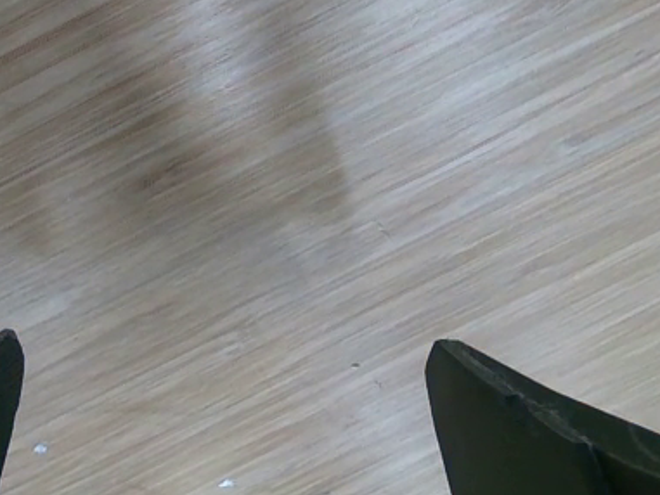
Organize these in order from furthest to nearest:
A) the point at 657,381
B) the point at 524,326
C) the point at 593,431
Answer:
the point at 657,381
the point at 524,326
the point at 593,431

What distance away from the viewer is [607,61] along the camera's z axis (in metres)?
0.187

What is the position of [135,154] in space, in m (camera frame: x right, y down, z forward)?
(-0.047, -0.022, 0.160)

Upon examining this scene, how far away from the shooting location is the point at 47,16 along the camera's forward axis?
141 mm

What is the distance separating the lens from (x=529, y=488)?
0.103 meters

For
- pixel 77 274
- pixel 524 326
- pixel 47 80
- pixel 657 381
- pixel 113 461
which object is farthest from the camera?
pixel 657 381

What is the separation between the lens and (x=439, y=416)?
0.480ft

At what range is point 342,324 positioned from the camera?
7.86 inches

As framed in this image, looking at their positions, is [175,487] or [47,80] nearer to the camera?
[47,80]

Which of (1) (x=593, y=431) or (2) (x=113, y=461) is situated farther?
(2) (x=113, y=461)

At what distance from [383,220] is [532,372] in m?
0.082

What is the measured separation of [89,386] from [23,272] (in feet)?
0.130

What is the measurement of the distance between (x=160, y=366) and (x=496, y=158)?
10.9 centimetres

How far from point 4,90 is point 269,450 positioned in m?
0.132

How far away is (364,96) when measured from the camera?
17.1 centimetres

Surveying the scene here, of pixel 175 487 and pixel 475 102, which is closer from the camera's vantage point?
pixel 475 102

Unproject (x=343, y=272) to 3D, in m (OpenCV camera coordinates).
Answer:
(0.003, 0.007, 0.192)

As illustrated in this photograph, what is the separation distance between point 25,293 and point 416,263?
10.7 centimetres

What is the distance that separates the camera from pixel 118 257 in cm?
17.0

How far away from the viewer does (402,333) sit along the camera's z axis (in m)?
0.208

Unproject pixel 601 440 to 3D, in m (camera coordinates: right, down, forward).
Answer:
(0.035, 0.025, 0.092)

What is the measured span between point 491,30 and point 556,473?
0.377 feet

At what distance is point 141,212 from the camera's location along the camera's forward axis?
16.7 cm
